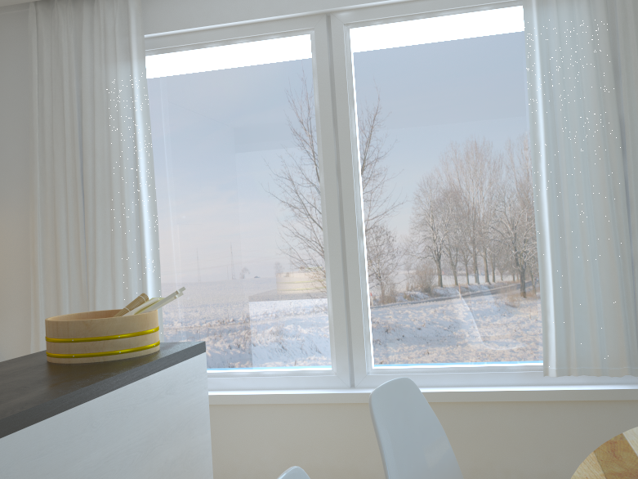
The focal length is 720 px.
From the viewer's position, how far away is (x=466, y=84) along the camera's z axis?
3559 mm

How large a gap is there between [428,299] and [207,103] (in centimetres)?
157

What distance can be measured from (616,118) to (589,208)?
1.37 ft

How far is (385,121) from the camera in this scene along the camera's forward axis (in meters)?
3.65

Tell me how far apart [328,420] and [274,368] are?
40 centimetres

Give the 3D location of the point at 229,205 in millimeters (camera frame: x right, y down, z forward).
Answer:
(-480, -182, 3851)

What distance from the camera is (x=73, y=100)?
3878 millimetres

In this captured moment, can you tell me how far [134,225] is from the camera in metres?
3.83

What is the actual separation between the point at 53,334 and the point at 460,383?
1990 mm

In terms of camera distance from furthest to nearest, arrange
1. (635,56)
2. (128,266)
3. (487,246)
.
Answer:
(128,266) → (487,246) → (635,56)

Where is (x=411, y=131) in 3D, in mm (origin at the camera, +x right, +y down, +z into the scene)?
(464, -545, 3623)

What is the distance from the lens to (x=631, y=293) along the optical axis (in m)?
3.19

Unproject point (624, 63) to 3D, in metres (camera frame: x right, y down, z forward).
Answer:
(1.37, -0.79, 3.23)

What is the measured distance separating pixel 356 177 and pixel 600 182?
115cm

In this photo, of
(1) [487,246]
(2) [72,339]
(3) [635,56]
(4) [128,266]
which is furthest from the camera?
(4) [128,266]

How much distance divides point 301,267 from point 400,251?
0.52 meters

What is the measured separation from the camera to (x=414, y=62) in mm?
3617

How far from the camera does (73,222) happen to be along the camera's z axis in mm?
3886

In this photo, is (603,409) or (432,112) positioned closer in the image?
(603,409)

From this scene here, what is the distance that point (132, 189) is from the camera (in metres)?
3.83

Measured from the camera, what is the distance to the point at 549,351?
11.0 feet

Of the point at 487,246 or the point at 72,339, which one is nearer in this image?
the point at 72,339

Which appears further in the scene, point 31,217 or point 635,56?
point 31,217
